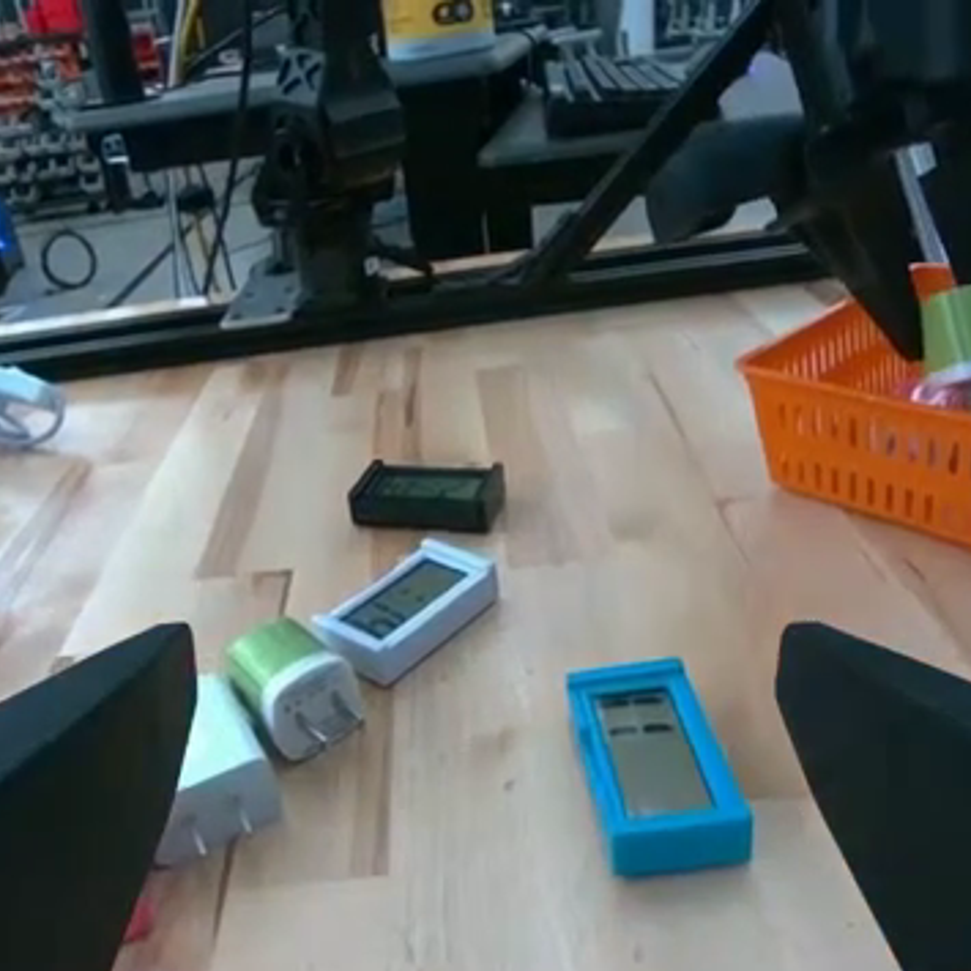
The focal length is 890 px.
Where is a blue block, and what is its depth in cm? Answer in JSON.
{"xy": [698, 838], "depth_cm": 21.3}
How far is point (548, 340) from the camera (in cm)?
55.8
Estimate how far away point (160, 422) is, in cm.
53.0
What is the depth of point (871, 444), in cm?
32.0
